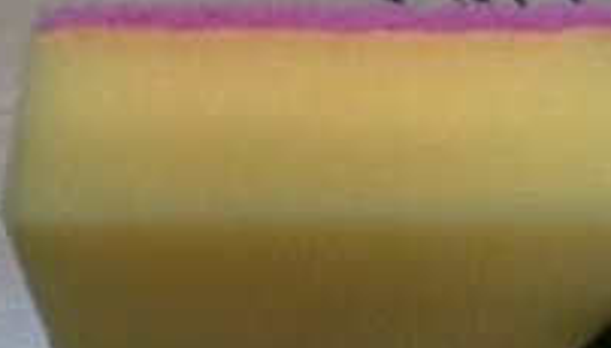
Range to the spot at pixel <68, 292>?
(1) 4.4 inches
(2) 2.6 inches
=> 2
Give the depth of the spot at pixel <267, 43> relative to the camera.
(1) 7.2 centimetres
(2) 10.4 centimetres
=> 1
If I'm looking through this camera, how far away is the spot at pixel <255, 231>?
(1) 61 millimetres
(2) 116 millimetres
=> 1
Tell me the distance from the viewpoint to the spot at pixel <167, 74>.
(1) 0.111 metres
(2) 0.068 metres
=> 2
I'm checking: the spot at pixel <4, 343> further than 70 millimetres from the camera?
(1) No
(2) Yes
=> 2
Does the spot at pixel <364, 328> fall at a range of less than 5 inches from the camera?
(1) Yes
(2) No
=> 1
